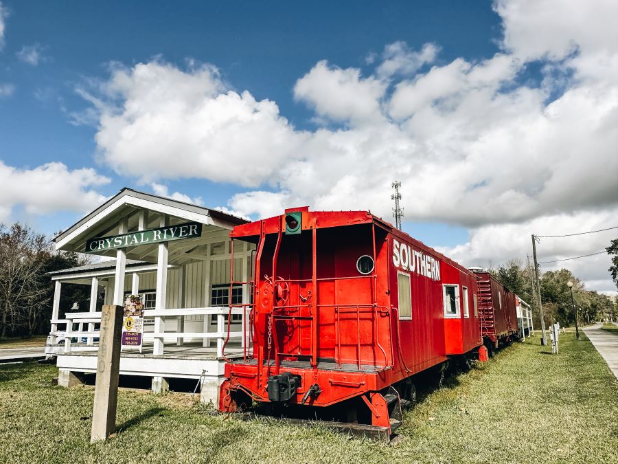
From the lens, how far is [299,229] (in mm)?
6250

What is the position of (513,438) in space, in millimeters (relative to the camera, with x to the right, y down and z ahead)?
(2618, 2640, 5633)

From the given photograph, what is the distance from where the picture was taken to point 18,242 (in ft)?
123

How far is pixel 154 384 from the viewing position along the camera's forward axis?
27.7 ft

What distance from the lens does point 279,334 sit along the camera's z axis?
6.96m

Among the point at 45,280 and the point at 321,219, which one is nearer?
the point at 321,219

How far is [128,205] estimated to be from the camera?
34.2ft

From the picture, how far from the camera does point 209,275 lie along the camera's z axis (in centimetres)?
1215

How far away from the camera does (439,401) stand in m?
7.79

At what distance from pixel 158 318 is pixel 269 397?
4192 millimetres

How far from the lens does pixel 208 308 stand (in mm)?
8023

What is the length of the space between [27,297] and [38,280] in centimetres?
318

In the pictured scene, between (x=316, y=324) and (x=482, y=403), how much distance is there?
3955mm

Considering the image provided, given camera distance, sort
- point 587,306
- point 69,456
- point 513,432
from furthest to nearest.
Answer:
point 587,306 > point 513,432 > point 69,456

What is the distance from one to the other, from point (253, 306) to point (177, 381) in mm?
3761

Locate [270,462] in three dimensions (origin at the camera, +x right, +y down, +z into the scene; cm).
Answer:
(-40, 242, 463)

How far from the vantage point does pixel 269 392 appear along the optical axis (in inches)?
219

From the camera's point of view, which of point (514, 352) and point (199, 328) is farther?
point (514, 352)

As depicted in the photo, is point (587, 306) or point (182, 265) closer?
point (182, 265)

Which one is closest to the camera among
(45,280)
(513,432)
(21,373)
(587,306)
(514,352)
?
(513,432)

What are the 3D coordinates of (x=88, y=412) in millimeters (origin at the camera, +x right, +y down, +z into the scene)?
(-3538, 2894, 7043)

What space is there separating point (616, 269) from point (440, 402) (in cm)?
4030

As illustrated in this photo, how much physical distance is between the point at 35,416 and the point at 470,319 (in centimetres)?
932
